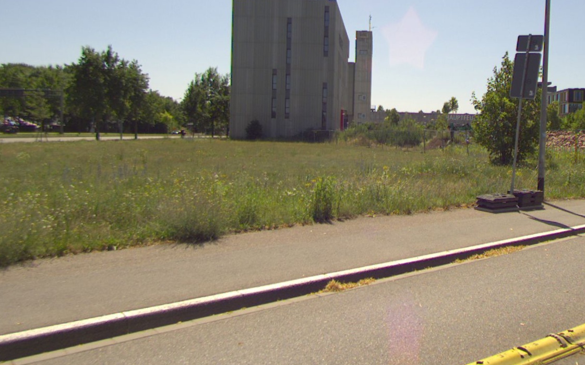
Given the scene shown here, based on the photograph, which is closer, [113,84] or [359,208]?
[359,208]

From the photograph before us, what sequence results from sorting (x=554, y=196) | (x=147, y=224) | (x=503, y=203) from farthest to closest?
(x=554, y=196) → (x=503, y=203) → (x=147, y=224)

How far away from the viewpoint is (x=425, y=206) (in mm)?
9653

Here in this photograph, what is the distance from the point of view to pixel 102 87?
197 ft

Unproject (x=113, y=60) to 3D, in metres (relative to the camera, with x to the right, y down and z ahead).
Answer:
(-19.97, -13.39, 61.47)

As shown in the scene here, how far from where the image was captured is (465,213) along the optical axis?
932 cm

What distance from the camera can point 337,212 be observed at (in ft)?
28.5

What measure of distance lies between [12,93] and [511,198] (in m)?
85.7

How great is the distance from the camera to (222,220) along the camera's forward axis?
7253 millimetres

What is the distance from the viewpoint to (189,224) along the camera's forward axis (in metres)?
7.00

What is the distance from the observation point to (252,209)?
7988 millimetres

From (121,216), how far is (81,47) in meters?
60.1

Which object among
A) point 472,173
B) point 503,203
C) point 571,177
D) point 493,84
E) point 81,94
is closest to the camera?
point 503,203

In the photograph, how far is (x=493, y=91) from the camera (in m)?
22.6

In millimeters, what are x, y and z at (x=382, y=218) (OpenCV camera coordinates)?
(1517, 577, 8569)

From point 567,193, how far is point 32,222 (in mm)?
11512

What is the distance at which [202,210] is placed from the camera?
23.6 ft

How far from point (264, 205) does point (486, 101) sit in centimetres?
1795

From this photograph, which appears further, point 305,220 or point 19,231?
point 305,220

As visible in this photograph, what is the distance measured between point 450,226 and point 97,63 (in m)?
59.5

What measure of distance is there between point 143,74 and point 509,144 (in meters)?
59.2

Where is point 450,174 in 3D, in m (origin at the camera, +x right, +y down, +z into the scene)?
(5.30, -0.23, 16.81)
